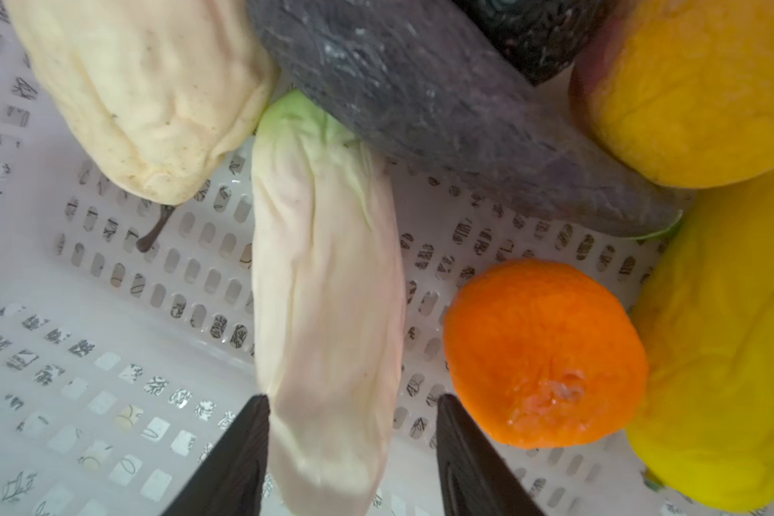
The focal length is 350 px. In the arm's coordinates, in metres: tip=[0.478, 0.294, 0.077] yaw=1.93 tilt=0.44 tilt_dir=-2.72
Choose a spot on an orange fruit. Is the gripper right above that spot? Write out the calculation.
Orange fruit: pixel (545, 353)
Where the gripper would land: (350, 403)
Error right in the picture ≈ 0.056 m
Error up in the picture ≈ 0.014 m
Picture right, in the arm's axes = (cos(yaw), sin(yaw)) = (cos(1.93), sin(1.93)) = (-0.352, 0.936)
Picture up, in the arm's axes = (-sin(yaw), cos(yaw)) = (-0.936, -0.352)
Move = error right * picture right + error up * picture up = 0.056 * (-0.352, 0.936) + 0.014 * (-0.936, -0.352) = (-0.033, 0.047) m
Target = tip + move = (0.478, 0.294) + (-0.033, 0.047) = (0.445, 0.341) m
Length of the move = sqrt((-0.033)^2 + 0.047^2) = 0.057 m
Lined up (within 0.02 m)? 0.057 >= 0.02, so no
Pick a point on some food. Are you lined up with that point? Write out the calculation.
Food: pixel (712, 73)
Where the gripper would land: (350, 403)
Error right in the picture ≈ 0.087 m
Error up in the picture ≈ 0.083 m
Picture right, in the arm's axes = (cos(yaw), sin(yaw)) = (cos(1.93), sin(1.93)) = (-0.352, 0.936)
Picture up, in the arm's axes = (-sin(yaw), cos(yaw)) = (-0.936, -0.352)
Move = error right * picture right + error up * picture up = 0.087 * (-0.352, 0.936) + 0.083 * (-0.936, -0.352) = (-0.108, 0.052) m
Target = tip + move = (0.478, 0.294) + (-0.108, 0.052) = (0.370, 0.346) m
Length of the move = sqrt((-0.108)^2 + 0.052^2) = 0.120 m
Lined up (within 0.02 m)? 0.120 >= 0.02, so no
